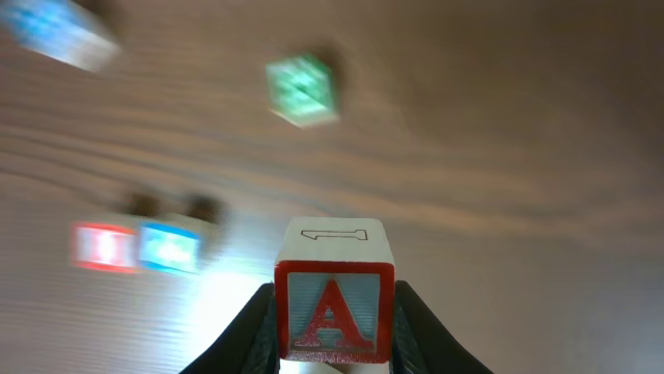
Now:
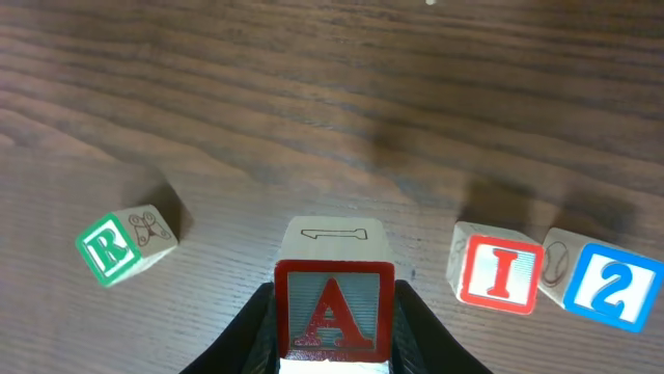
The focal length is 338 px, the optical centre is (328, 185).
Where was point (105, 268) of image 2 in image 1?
out of view
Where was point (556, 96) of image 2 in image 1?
[171, 130]
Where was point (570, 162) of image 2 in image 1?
[184, 174]
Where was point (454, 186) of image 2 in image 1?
[117, 195]
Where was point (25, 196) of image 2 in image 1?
out of view
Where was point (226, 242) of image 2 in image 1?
out of view
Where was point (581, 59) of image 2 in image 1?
[182, 106]
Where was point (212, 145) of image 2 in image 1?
out of view
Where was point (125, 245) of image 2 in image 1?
out of view
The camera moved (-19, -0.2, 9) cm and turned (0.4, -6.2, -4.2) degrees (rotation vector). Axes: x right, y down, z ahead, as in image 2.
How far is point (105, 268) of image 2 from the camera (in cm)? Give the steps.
In image 1: out of view, so can't triangulate
Depth ≈ 17.1 cm
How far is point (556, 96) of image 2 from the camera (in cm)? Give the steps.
In image 1: (171, 130)
Lens distortion: small
With the camera's turn undone = (171, 130) rotated by (-0.4, 6.2, 4.2) degrees = (218, 125)
Disparity in x = 218 − 556 = -338 px
Pixels from centre = 218 − 328 = -110 px
Depth = (focal length × move right − pixels from centre × move ahead) / disparity = (338 × (-19) − (-110) × 9) / (-338) = (-6422 − (-990)) / (-338) = -5432 / (-338) = 16.1 cm
